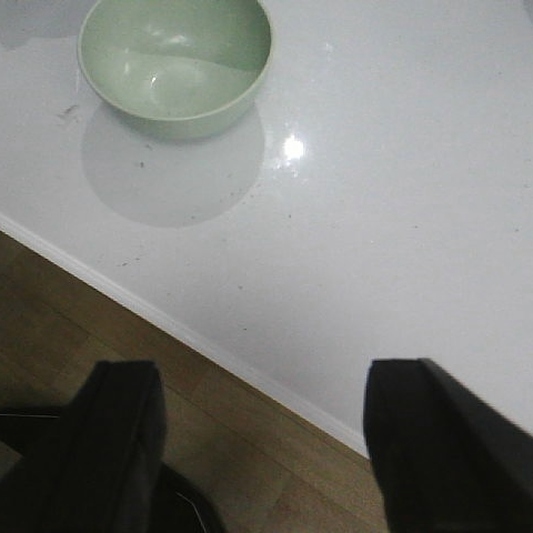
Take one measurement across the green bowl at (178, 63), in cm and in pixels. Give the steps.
Real span ≈ 12.5 cm
Edge pixels: (82, 69), (265, 69)
Span in pixels = 265 − 82 = 183 px
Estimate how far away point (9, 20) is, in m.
0.457
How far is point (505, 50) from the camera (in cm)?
45.2
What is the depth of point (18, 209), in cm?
39.0
